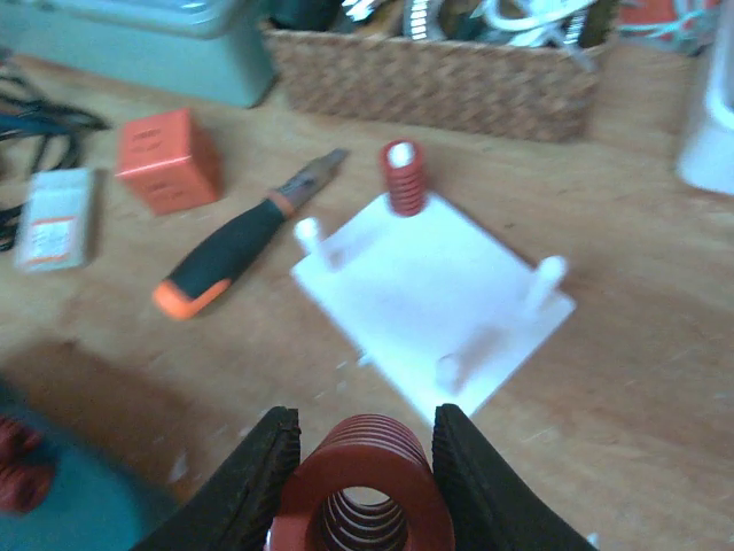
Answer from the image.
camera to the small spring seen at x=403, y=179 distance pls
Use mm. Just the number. 299
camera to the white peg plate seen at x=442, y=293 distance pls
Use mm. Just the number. 306
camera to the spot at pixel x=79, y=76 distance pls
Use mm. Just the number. 499
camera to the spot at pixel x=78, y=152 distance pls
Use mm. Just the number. 437
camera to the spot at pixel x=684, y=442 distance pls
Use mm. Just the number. 259
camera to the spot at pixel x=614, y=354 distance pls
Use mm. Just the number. 287
